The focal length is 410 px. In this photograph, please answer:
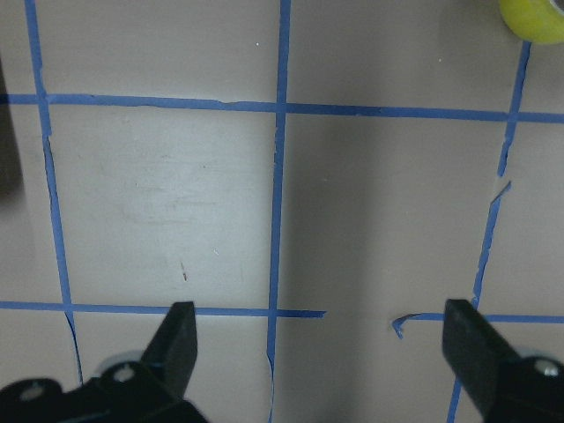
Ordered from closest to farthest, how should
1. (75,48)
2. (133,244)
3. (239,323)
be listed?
(75,48) < (133,244) < (239,323)

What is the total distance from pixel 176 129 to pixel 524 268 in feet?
1.385

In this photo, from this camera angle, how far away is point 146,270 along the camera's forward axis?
1.554 feet

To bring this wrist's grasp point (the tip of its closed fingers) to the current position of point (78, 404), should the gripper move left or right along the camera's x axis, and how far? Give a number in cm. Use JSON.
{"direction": "left", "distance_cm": 6.1}

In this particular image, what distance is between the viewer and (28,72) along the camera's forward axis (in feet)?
1.335

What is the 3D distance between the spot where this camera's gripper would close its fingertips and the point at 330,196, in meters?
0.298

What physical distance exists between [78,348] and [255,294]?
0.230m

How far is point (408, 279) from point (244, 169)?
8.99 inches

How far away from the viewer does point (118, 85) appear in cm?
41.2

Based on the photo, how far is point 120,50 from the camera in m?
0.402

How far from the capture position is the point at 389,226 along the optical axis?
0.461 metres

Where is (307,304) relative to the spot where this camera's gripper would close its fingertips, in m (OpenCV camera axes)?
(0.011, 0.074, 0.331)

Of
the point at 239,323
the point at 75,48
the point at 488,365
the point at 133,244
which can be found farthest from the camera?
the point at 239,323

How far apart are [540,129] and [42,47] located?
0.510m

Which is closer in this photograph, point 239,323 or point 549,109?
point 549,109

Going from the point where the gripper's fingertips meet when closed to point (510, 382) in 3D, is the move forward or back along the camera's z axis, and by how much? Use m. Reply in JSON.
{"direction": "back", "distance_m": 0.059}

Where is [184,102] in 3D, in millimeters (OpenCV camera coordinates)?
(-106, -109, 418)

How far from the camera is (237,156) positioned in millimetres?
436

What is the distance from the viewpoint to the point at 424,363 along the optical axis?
0.518m

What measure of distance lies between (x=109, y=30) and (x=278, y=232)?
263 millimetres

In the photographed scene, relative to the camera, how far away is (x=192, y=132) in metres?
0.428

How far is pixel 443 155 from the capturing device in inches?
17.24

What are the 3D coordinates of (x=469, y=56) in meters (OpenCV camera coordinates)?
(0.179, -0.152, 0.408)

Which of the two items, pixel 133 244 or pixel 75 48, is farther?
pixel 133 244

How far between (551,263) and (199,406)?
1.528ft

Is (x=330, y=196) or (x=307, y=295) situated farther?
(x=307, y=295)

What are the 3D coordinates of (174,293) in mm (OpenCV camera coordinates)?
(-135, 98, 483)
